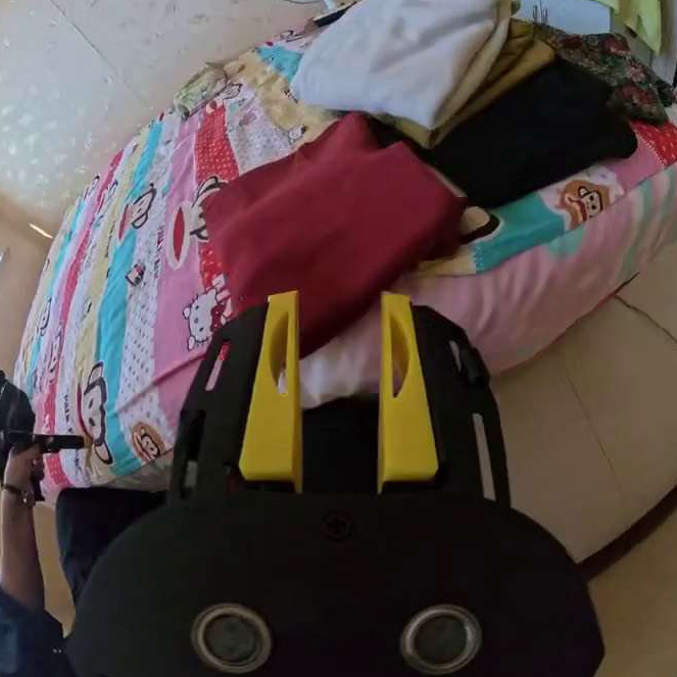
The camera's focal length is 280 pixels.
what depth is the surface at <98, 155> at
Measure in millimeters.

The surface at <98, 155> has a depth from the camera of 1145 mm.

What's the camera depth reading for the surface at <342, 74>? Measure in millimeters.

The distance from the camera to the surface at <342, 74> comes out to 285 mm.

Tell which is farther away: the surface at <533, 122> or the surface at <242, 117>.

Checking the surface at <533, 122> against the surface at <242, 117>, the farther from the camera turns out to be the surface at <242, 117>.

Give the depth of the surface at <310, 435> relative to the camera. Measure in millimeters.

Relative to the camera, the surface at <310, 435> sits at a depth of 302 mm.

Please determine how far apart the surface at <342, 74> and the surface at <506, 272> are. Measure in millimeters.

Going straight from the surface at <342, 74> to the surface at <506, 272> covers 341 mm.

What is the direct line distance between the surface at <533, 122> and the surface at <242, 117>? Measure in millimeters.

The actual distance between the surface at <533, 122> and the surface at <242, 117> is close to 732 mm.

